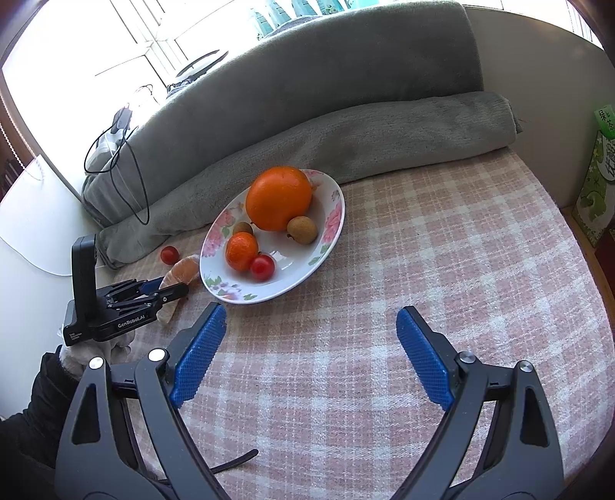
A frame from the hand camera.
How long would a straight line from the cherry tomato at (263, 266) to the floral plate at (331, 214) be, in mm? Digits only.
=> 83
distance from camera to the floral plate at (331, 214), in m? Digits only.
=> 0.228
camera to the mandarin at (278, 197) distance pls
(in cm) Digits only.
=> 22.8
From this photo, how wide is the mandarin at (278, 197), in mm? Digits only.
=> 74
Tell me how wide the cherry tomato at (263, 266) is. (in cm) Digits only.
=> 2.5
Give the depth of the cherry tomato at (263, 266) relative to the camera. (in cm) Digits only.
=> 22.8
